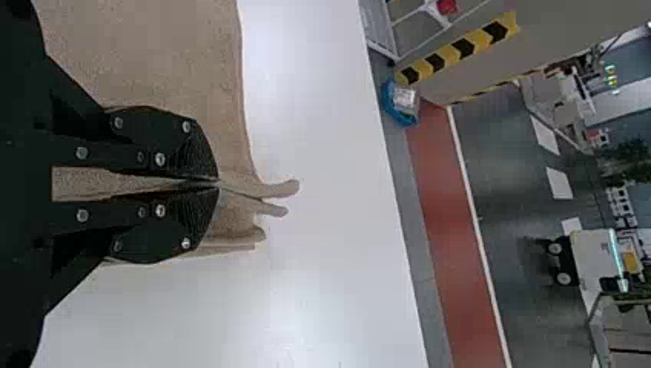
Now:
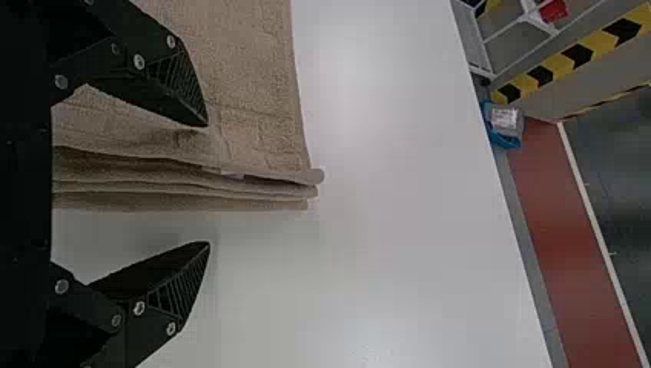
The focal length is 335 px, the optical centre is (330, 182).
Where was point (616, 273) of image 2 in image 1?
[481, 235]
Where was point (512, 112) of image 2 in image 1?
[410, 92]
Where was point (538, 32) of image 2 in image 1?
[434, 23]
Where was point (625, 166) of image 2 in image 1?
[495, 149]
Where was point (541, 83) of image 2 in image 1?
[435, 69]
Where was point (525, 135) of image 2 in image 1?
[420, 115]
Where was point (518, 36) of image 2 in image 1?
[419, 23]
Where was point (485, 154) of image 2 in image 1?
[371, 97]
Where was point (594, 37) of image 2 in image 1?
[476, 34]
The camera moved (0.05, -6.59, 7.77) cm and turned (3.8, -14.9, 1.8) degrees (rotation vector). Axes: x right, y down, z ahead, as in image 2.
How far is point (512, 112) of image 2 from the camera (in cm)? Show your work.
Same point in image 1: (410, 92)
Lens distortion: small
Without the rotation = (410, 92) rotated by (-3.8, 14.9, -1.8) degrees = (505, 104)
Shift in y = 104 − 112 = -8 px, too small to triangulate
Depth by eye ≈ 190.6 cm
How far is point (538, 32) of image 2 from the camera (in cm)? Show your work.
Same point in image 1: (434, 23)
Lens distortion: small
Without the rotation = (434, 23) rotated by (-3.8, 14.9, -1.8) degrees = (530, 27)
Shift in x = 530 − 538 = -8 px, too small to triangulate
Depth by eye ≈ 185.3 cm
